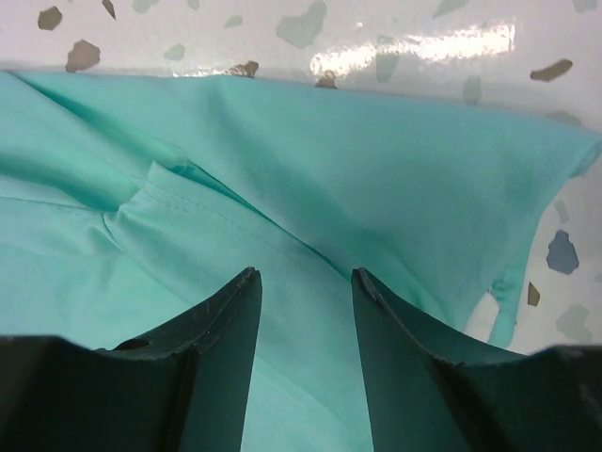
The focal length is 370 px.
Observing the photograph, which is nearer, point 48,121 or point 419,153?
point 419,153

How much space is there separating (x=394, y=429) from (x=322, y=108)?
0.114 metres

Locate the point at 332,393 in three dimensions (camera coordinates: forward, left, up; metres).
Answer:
(0.186, -0.012, -0.081)

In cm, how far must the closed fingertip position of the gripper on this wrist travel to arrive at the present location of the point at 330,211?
3.1

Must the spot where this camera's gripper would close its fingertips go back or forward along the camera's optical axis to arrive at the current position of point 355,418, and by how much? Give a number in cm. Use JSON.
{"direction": "forward", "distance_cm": 4.5}

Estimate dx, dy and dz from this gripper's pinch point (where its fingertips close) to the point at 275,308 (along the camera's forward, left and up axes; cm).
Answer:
(2.4, 1.4, -1.8)

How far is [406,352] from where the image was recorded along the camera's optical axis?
0.071 meters

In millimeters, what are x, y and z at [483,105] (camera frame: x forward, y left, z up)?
(149, -71, 51)

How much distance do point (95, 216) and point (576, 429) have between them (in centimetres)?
18.9

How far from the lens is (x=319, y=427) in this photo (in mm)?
227

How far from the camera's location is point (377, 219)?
6.19 inches

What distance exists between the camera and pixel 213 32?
0.518 ft

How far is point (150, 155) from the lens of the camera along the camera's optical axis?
168 millimetres

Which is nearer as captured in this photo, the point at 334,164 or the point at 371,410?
the point at 371,410

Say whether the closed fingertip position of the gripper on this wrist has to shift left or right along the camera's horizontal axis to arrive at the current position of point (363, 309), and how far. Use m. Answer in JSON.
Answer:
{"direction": "right", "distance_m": 0.020}

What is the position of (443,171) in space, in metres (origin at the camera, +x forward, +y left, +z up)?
(0.141, -0.052, 0.023)

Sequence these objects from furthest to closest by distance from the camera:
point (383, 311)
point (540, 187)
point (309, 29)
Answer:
1. point (309, 29)
2. point (540, 187)
3. point (383, 311)

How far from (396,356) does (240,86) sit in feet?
0.408

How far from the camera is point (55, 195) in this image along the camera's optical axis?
176mm

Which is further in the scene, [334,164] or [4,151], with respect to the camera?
[4,151]

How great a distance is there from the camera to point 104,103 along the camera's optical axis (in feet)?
0.539

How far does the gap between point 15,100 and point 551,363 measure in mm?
227

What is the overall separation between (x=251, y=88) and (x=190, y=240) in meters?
0.073

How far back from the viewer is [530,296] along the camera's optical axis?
0.569ft

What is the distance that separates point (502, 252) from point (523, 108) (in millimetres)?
59

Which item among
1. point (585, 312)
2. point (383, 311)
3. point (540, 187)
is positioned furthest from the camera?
point (585, 312)

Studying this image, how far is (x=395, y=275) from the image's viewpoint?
16.5 cm
